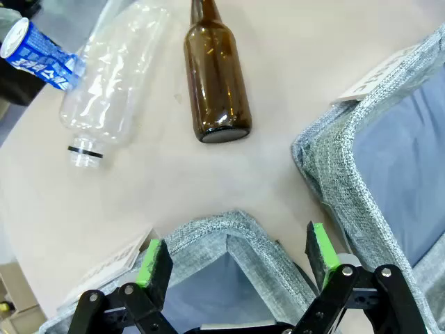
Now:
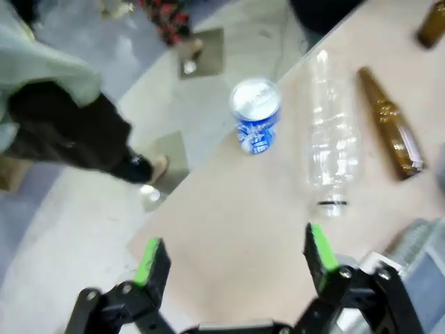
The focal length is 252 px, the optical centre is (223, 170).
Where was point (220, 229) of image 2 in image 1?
[30, 162]
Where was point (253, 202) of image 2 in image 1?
[53, 140]
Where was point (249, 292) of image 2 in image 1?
[39, 230]
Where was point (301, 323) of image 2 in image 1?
on the gripper
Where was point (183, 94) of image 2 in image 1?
hidden
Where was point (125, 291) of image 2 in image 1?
on the gripper
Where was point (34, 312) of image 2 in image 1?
out of view
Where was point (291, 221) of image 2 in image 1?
[75, 166]
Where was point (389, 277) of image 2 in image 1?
on the gripper
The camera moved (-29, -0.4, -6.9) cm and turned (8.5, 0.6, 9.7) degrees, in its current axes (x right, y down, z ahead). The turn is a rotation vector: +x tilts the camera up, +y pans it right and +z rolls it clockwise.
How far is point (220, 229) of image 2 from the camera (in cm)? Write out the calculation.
Same point in image 1: (30, 162)
Lens distortion: too large to triangulate
Estimated depth: about 37.1 cm
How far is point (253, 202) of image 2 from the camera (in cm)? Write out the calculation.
Same point in image 1: (53, 140)
Lens distortion: too large to triangulate
Estimated depth: about 37.0 cm
